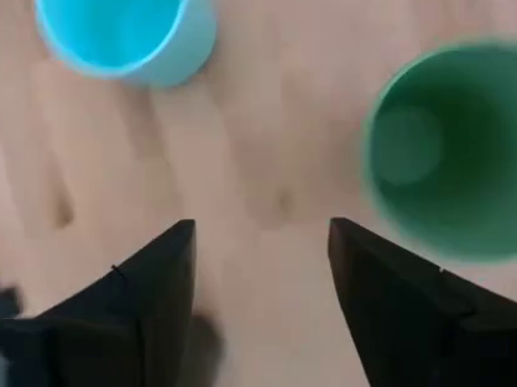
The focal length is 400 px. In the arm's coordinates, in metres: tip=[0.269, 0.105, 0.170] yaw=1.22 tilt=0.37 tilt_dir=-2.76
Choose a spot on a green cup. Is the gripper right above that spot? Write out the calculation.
Green cup: at (486, 145)
Spot straight below the gripper: (301, 170)
Offset right in the image: about 0.098 m
Offset up in the image: about 0.021 m
Image right, in the arm's axes = (cos(yaw), sin(yaw)) = (cos(1.22), sin(1.22)) = (0.344, 0.939)
Image up, in the arm's axes = (-sin(yaw), cos(yaw)) = (-0.939, 0.344)
Move = offset right * image right + offset up * image up = 0.098 * (0.344, 0.939) + 0.021 * (-0.939, 0.344) = (0.014, 0.099) m
Goal = tip + move = (0.269, 0.105) + (0.014, 0.099) = (0.283, 0.204) m
Distance to move = sqrt(0.014^2 + 0.099^2) = 0.100 m
Lined up (within 0.02 m)? 0.100 >= 0.02, so no
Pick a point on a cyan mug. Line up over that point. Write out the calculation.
Cyan mug: at (123, 4)
Spot straight below the gripper: (301, 170)
Offset right in the image: about -0.118 m
Offset up in the image: about 0.113 m
Image right, in the arm's axes = (cos(yaw), sin(yaw)) = (cos(1.22), sin(1.22)) = (0.344, 0.939)
Image up, in the arm's axes = (-sin(yaw), cos(yaw)) = (-0.939, 0.344)
Move = offset right * image right + offset up * image up = -0.118 * (0.344, 0.939) + 0.113 * (-0.939, 0.344) = (-0.147, -0.072) m
Goal = tip + move = (0.269, 0.105) + (-0.147, -0.072) = (0.122, 0.033) m
Distance to move = sqrt((-0.147)^2 + (-0.072)^2) = 0.164 m
Already lined up (within 0.02 m)? 0.164 >= 0.02, so no
